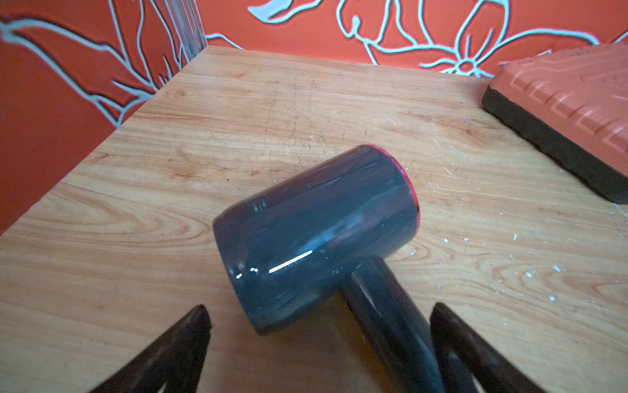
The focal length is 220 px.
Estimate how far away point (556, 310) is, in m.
0.158
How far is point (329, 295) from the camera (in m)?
0.122
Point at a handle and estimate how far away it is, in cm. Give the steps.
Position in the image: (393, 324)
Endpoints: (371, 344), (421, 314)
Span in pixels = sqrt((421 - 371)**2 + (344 - 314)**2) = 58 px
Physical span ~ 2.8 cm
Depth = focal length * physical span / span in pixels = 220 * 2.8 / 58 = 10.6 cm
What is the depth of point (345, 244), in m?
0.115
